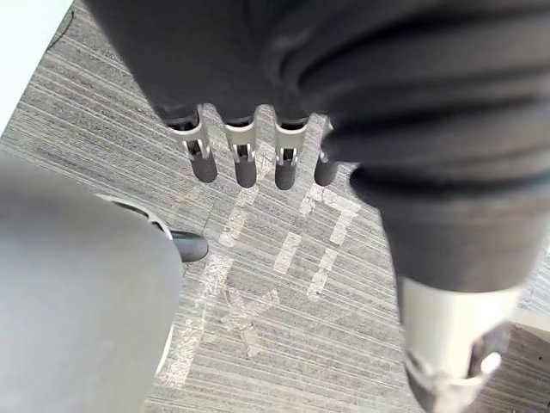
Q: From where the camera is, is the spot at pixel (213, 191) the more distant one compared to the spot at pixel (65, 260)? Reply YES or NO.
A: YES
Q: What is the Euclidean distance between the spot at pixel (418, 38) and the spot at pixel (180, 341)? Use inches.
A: roughly 27.9 in
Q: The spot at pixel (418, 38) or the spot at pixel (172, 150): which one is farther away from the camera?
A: the spot at pixel (172, 150)
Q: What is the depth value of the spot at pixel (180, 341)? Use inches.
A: roughly 24.0 in
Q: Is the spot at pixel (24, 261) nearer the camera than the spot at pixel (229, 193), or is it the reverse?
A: the spot at pixel (24, 261)
